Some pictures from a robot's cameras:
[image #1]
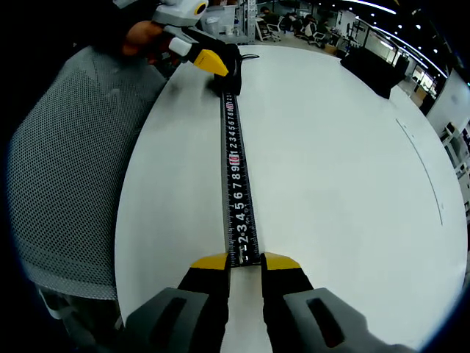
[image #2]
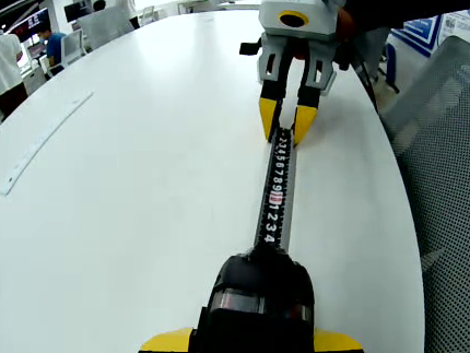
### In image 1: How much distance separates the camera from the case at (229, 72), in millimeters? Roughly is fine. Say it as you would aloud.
One hundred ninety-eight millimetres.

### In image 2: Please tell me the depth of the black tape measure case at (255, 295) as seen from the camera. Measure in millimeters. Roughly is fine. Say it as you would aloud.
Seventy-eight millimetres.

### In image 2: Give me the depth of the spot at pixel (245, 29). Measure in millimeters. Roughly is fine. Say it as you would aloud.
Seven hundred thirty-five millimetres.

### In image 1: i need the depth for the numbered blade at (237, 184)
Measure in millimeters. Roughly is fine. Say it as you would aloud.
One hundred forty-eight millimetres.

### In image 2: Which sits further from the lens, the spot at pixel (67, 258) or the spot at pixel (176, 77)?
The spot at pixel (176, 77).

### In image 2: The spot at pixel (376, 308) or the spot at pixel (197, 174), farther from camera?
The spot at pixel (197, 174).

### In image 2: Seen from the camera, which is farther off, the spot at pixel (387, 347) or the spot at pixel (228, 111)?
The spot at pixel (228, 111).

